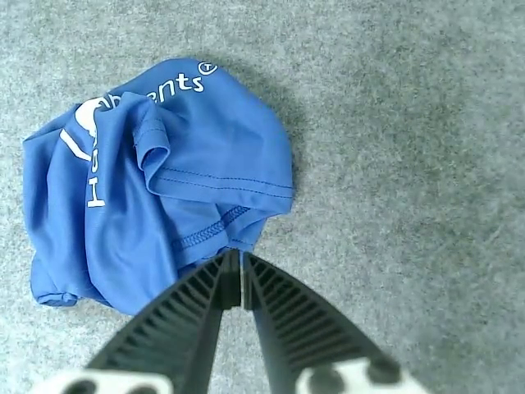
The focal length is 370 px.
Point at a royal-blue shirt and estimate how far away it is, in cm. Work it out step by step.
Position in the image: (155, 172)
Edges: (34, 248), (276, 117)
Size in the image = sqrt((276 - 34)^2 + (248 - 117)^2) = 275 px
Real size: about 17.9 cm
Depth = focal length * real size / size in the image = 370 * 17.9 / 275 = 24.1 cm
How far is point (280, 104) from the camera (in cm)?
26.5
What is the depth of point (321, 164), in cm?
26.4
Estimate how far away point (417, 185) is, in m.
0.259
